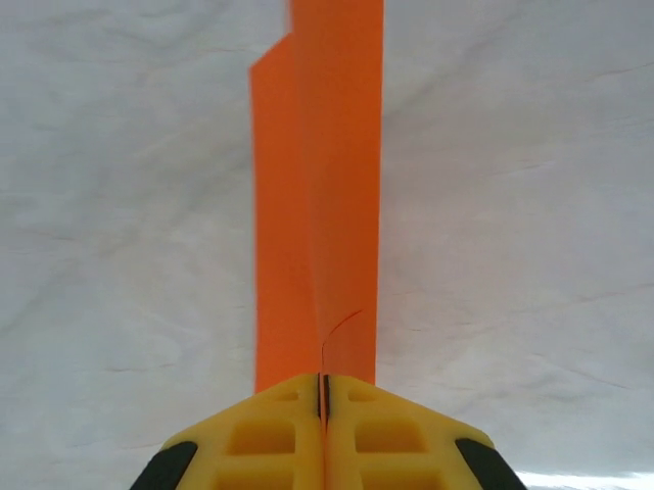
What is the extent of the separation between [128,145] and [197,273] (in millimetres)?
107

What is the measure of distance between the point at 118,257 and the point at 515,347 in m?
0.266

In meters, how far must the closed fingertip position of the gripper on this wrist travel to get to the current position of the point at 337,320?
0.155

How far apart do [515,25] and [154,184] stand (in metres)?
0.253

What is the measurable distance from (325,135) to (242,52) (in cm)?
8.5

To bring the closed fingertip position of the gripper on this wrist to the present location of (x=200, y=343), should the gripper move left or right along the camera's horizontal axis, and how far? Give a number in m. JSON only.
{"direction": "left", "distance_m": 0.081}

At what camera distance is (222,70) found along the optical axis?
27.5 centimetres

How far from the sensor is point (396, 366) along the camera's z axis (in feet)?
0.791

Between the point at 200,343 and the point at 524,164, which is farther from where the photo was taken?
the point at 200,343

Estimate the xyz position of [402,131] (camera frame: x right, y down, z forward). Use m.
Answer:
(0.050, -0.072, 0.248)

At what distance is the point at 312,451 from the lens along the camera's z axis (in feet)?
0.201

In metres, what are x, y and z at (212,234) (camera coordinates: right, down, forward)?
(-0.073, -0.008, 0.269)

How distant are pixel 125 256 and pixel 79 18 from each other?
186 mm

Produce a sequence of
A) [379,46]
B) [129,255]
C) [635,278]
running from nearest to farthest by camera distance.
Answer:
[635,278], [379,46], [129,255]

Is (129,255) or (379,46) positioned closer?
(379,46)

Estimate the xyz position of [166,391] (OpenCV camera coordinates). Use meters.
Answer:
(-0.105, 0.098, 0.269)

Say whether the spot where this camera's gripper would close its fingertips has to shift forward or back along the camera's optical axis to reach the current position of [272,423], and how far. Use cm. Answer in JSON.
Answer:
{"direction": "back", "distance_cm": 2.3}

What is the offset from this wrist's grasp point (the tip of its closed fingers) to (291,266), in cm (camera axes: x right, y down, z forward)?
(-2.0, -2.2, 16.3)

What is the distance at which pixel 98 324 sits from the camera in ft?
0.926

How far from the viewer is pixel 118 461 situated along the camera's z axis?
0.896 ft

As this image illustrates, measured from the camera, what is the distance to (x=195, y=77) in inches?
10.96

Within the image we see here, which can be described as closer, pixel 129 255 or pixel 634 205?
pixel 634 205

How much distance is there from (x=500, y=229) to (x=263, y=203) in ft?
0.482

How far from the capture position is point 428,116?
0.246m

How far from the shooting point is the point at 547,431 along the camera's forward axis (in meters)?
0.223

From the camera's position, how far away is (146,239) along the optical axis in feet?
0.914

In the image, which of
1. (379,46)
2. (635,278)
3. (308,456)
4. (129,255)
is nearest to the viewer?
(308,456)
